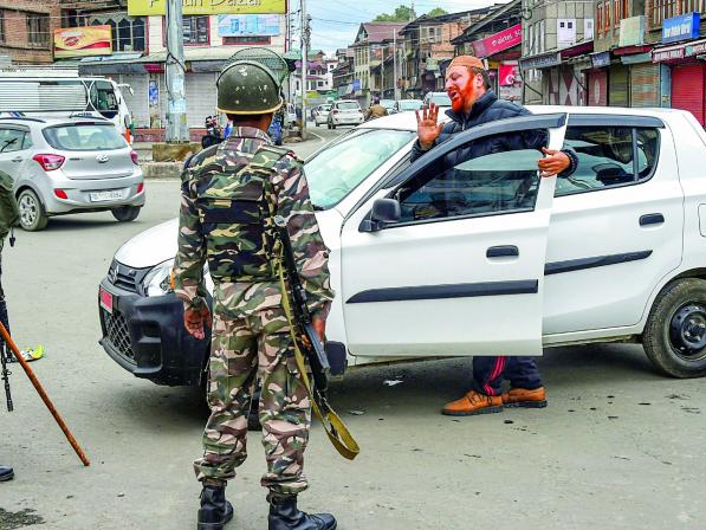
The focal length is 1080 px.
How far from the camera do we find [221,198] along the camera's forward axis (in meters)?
4.01

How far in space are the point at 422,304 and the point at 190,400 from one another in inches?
63.4

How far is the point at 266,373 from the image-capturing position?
13.4ft

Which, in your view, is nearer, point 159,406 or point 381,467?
point 381,467

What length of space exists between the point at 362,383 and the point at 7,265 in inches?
257

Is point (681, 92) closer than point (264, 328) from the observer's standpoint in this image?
No

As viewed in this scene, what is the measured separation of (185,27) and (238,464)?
2061 inches

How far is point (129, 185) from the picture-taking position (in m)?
15.7

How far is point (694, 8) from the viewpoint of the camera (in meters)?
40.5

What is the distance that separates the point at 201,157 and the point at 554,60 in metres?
53.7

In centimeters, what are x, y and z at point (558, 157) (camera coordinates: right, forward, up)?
(110, 575, 57)

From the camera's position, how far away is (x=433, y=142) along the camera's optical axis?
5.93 m

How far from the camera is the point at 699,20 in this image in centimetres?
3905

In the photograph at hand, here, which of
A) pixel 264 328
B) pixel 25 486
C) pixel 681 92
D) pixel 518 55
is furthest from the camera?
pixel 518 55

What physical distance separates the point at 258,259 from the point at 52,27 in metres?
55.2

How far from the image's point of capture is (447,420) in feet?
19.2

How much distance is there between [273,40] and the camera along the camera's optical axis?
53587 millimetres

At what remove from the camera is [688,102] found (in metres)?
40.0

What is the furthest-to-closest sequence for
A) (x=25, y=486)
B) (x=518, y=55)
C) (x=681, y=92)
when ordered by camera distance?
(x=518, y=55), (x=681, y=92), (x=25, y=486)

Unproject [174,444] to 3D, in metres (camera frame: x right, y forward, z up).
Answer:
(-0.91, 5.48, -0.91)

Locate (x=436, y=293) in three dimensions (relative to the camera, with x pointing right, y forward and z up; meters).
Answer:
(0.44, 5.60, -0.15)

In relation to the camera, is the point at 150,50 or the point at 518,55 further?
the point at 518,55

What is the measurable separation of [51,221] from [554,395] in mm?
11724
